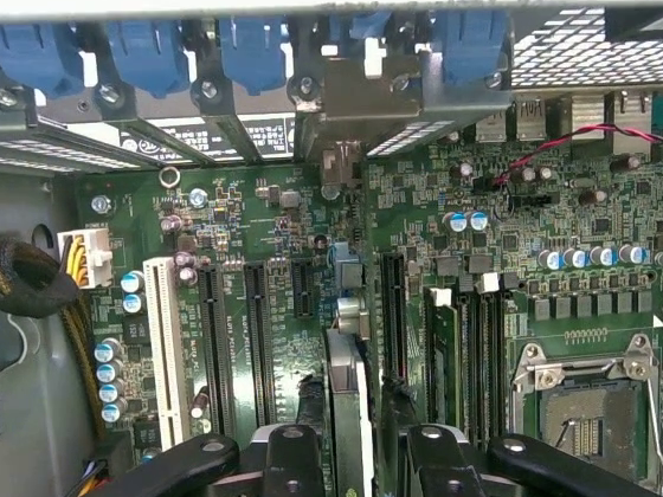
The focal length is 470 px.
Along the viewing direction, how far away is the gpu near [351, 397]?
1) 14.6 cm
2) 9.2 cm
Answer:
1
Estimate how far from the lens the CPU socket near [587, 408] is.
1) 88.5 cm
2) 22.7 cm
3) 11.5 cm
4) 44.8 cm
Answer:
2
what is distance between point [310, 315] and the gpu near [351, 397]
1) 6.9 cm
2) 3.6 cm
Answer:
1
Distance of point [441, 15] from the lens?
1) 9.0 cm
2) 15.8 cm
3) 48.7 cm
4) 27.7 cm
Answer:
1
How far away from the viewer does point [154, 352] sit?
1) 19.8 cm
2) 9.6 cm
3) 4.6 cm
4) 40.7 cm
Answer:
1
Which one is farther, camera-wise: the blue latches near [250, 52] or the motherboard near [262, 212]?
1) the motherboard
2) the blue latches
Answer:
1
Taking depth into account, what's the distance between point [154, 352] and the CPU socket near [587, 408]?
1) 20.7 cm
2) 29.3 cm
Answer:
1
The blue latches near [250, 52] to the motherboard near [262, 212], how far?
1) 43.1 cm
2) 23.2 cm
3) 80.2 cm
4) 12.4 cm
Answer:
4
